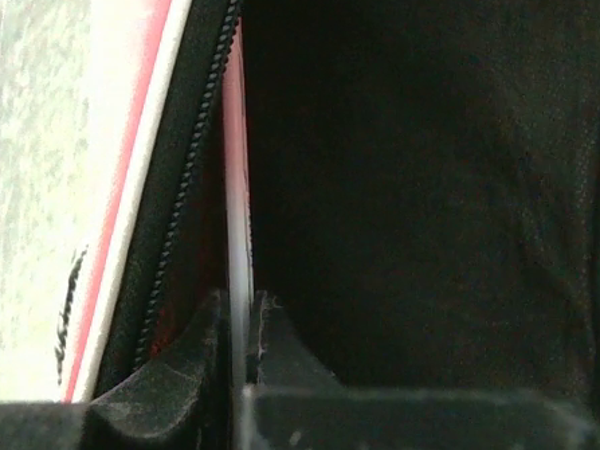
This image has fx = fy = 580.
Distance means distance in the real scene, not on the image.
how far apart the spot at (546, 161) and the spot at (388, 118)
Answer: ~1.7 inches
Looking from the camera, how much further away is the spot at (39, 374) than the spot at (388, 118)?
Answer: ~13.4 inches
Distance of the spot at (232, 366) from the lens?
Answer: ~3.9 inches
